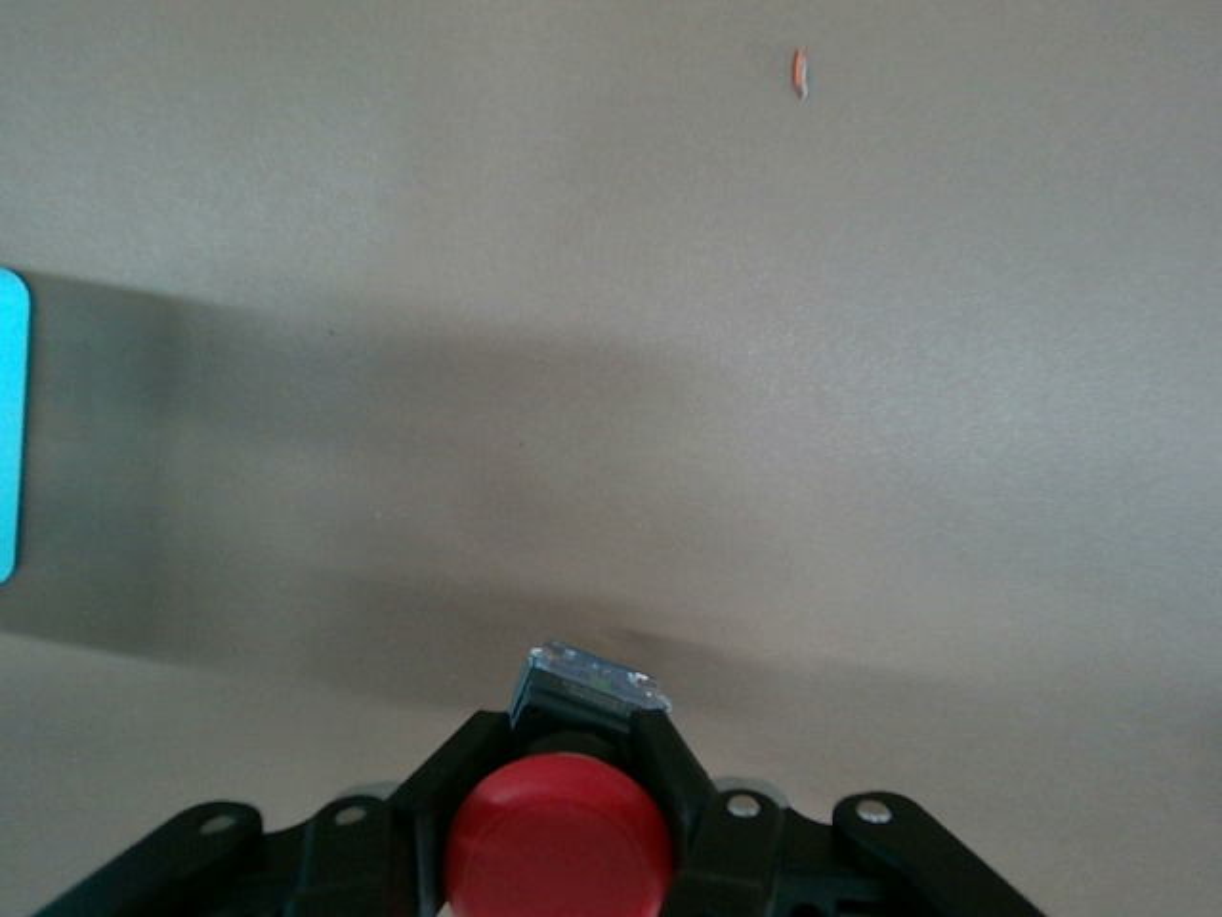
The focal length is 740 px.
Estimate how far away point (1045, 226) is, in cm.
19.9
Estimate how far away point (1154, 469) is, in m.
0.208
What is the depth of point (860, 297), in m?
0.204
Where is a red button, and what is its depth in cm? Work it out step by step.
Location: (558, 835)
Opposite edges: (449, 834), (667, 834)
Apparent size = 667 - 449 = 218 px
Physical size: about 3.3 cm
Distance = focal length * physical size / apparent size = 740 * 3.3 / 218 = 11.2 cm
